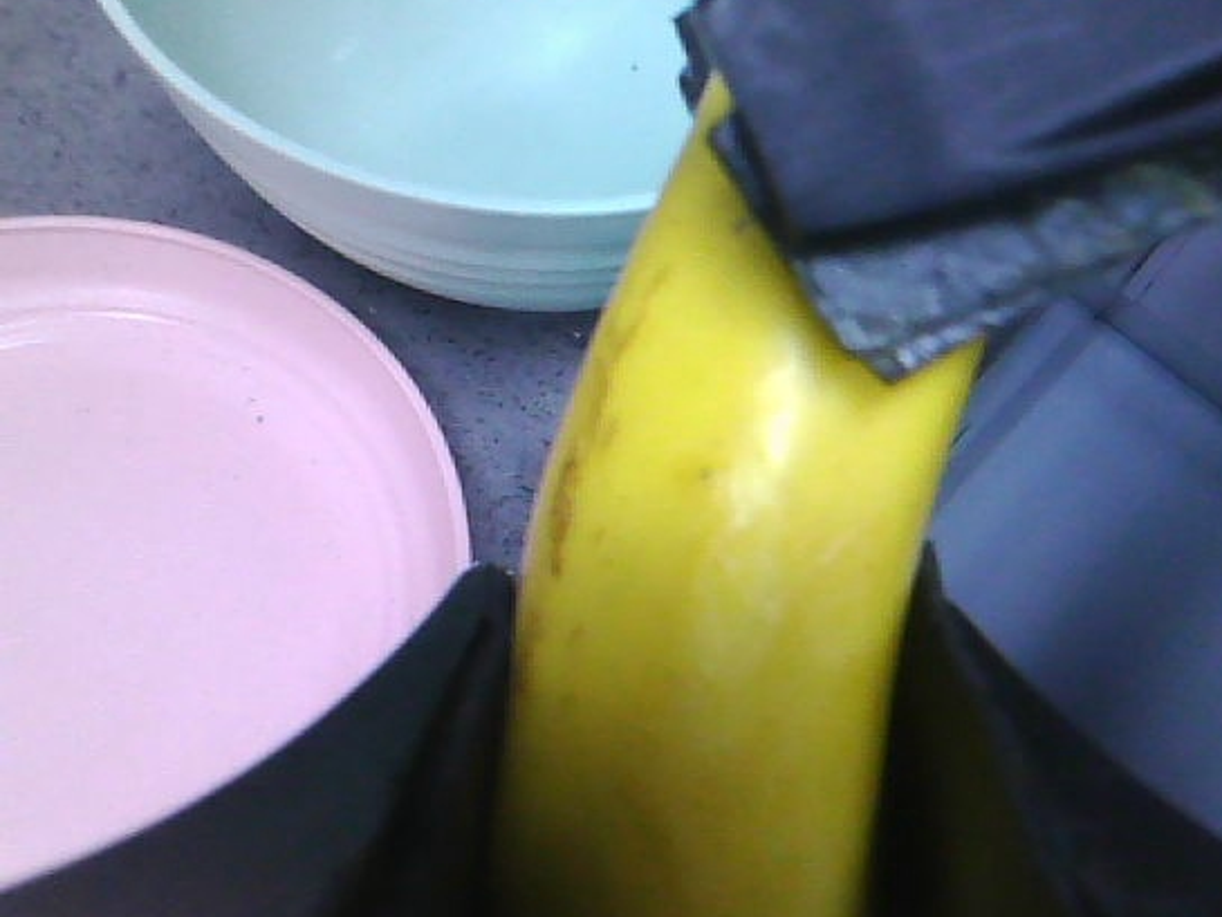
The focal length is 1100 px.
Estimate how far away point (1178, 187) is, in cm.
8.4
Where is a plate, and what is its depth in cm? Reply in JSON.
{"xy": [232, 501], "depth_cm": 26.8}
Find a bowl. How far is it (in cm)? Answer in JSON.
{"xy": [451, 99], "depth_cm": 32.6}
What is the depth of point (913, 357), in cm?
9.9
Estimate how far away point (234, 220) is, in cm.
31.1
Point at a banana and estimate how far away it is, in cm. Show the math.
Position in the image: (741, 489)
Endpoints: (529, 528), (905, 604)
Apparent size = √((905 − 529)² + (604 − 528)²) = 384 px
Real size ≈ 3.8 cm
Distance = focal length × real size ÷ apparent size = 1100 × 3.8 ÷ 384 = 10.9 cm
